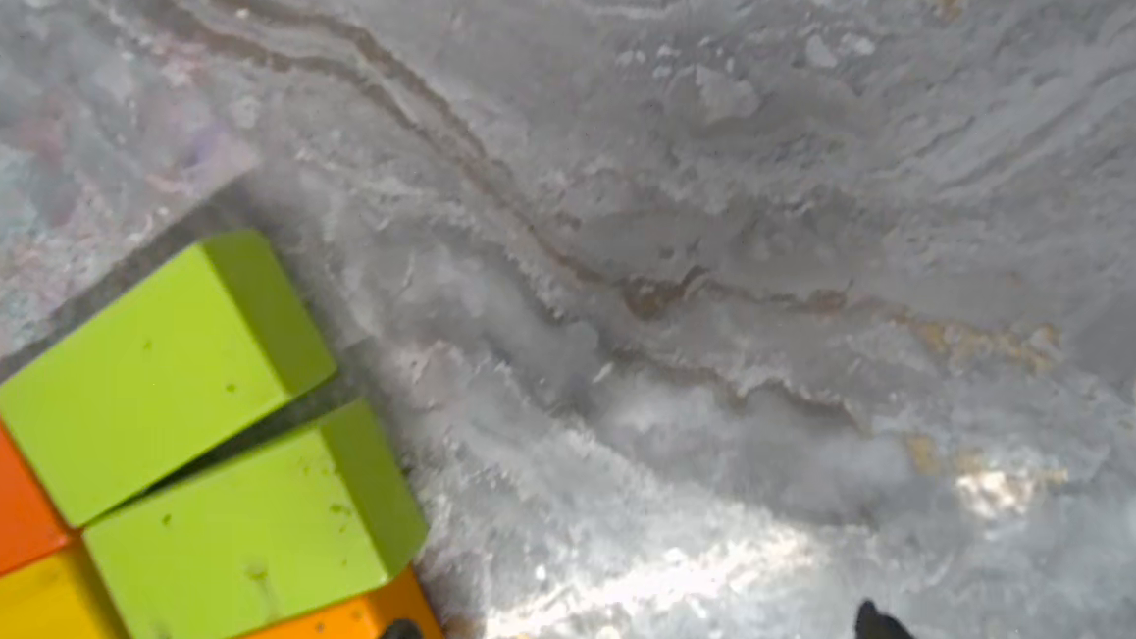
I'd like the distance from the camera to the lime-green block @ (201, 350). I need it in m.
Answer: 0.116 m
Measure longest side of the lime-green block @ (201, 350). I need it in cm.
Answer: 6.1 cm
